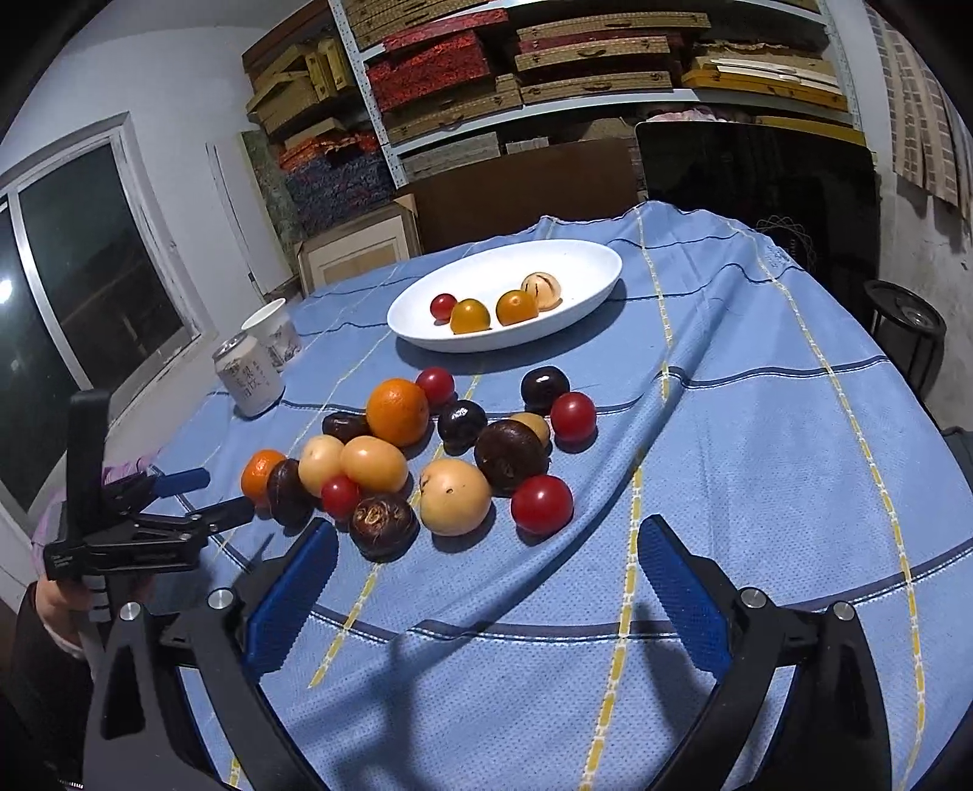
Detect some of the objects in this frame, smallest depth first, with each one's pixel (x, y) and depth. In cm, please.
- red tomato: [542, 505], 17.1 cm
- yellow round fruit: [455, 498], 17.9 cm
- red tomato: [340, 495], 21.0 cm
- red tomato: [573, 414], 21.3 cm
- yellow round fruit: [376, 465], 21.5 cm
- yellow round fruit: [537, 423], 22.0 cm
- yellow round fruit: [319, 460], 22.7 cm
- red tomato: [438, 385], 27.6 cm
- orange cherry tomato: [517, 306], 30.9 cm
- yellow round fruit: [470, 315], 32.4 cm
- yellow round fruit: [547, 291], 34.1 cm
- silver drink can: [242, 363], 34.7 cm
- red tomato: [441, 306], 38.3 cm
- white oval plate: [587, 272], 39.2 cm
- white paper cup: [272, 325], 42.2 cm
- wooden picture frame: [388, 235], 132.5 cm

